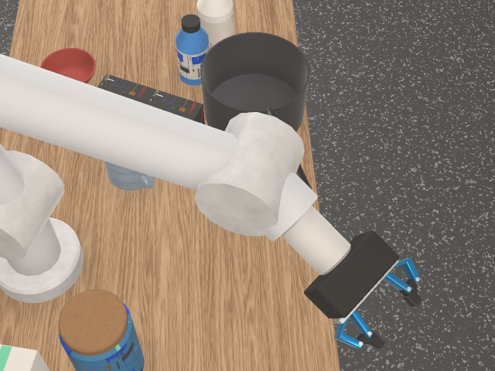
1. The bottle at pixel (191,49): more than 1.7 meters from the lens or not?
no
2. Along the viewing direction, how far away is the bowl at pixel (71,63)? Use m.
1.242 meters
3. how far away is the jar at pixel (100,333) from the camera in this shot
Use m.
0.807 meters
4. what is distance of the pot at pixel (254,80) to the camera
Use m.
1.224 meters
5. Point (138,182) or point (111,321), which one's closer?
point (111,321)
